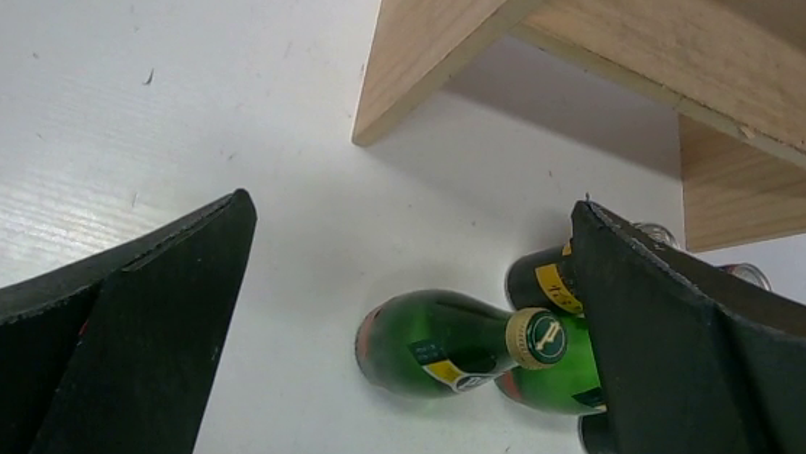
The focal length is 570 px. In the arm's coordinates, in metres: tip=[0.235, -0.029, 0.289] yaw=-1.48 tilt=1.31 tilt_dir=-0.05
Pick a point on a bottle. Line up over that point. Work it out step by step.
Bottle: pixel (432, 343)
Where the gripper would land: (224, 309)
Offset right in the image ≈ 0.099 m
Offset up in the image ≈ -0.021 m
Image right, in the arm's axes = (cos(yaw), sin(yaw)) = (cos(-1.48), sin(-1.48)) = (0.091, -0.996)
Image up, in the arm's axes = (-sin(yaw), cos(yaw)) = (0.996, 0.091)
Move = offset right × image right + offset up × image up = 0.099 × (0.091, -0.996) + (-0.021) × (0.996, 0.091) = (-0.012, -0.101) m
New position = tip + move = (0.235, -0.029) + (-0.012, -0.101) = (0.223, -0.130) m
Distance to move = √((-0.012)² + (-0.101)²) = 0.102 m
Lined up before the move (within 0.02 m)? 0.102 ≥ 0.02, so no
